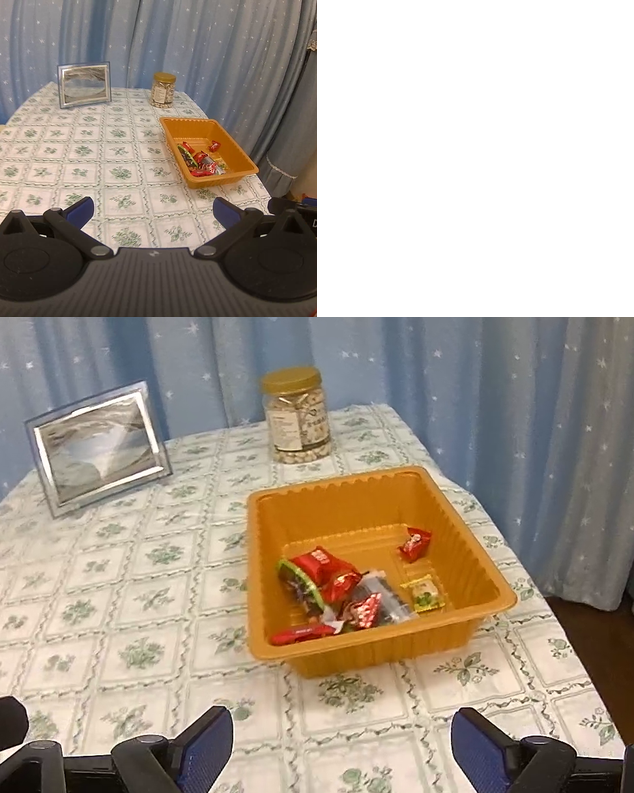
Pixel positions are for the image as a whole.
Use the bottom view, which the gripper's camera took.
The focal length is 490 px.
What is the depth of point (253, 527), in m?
0.506
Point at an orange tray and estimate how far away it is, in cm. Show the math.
Location: (481, 566)
Opposite edges: (247, 592), (481, 546)
Span in the image = sqrt((481 - 247)^2 + (592 - 546)^2) = 238 px
True span: about 21.7 cm
Distance = focal length * true span / span in the image = 490 * 21.7 / 238 = 44.7 cm
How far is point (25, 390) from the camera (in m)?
0.829
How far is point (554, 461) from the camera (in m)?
1.205
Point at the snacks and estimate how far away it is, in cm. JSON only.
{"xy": [344, 592], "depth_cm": 47.2}
